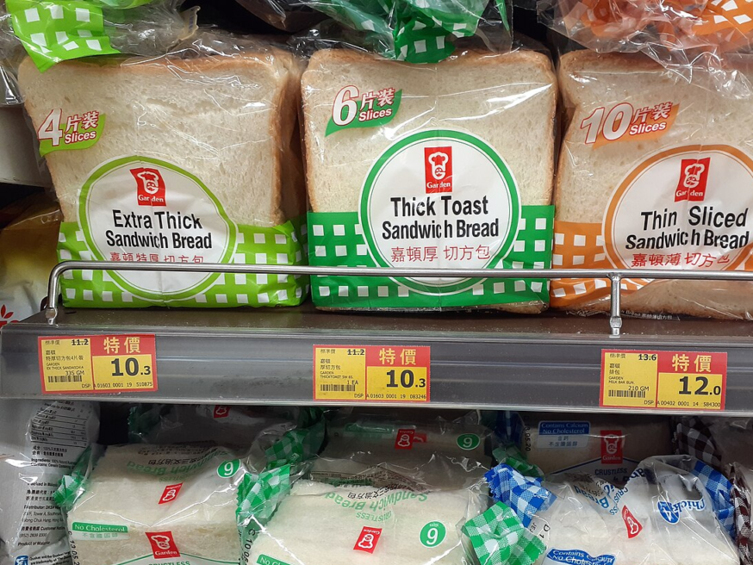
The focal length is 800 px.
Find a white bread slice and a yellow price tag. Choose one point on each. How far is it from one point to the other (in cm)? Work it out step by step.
White bread slice: pixel (703, 119), depth ≈ 37.5 cm
Yellow price tag: pixel (98, 363), depth ≈ 36.0 cm
Gap in the image plane ≈ 30.1 cm
Depth gap = 37.5 − 36.0 = 1.5 cm
Distance = √(gap in the image plane² + depth gap²) = √(30.1² + 1.5²) = 30.1 cm
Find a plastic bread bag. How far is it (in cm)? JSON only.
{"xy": [694, 177], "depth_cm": 38.1}
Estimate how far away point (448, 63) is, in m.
0.38
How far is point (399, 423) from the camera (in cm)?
48.8
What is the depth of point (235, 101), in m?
0.39
